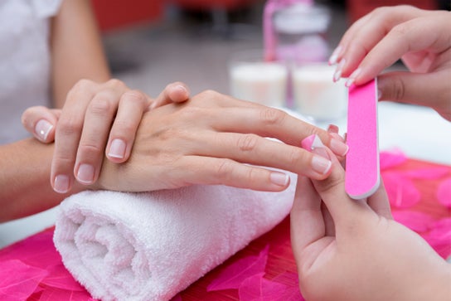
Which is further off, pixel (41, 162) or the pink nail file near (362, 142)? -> Pixel (41, 162).
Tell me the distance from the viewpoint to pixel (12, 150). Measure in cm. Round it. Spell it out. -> Sixty-five centimetres.
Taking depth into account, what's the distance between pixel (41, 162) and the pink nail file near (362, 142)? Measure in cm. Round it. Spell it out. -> Twenty-six centimetres.
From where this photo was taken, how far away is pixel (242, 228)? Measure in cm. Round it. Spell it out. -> Sixty-one centimetres.
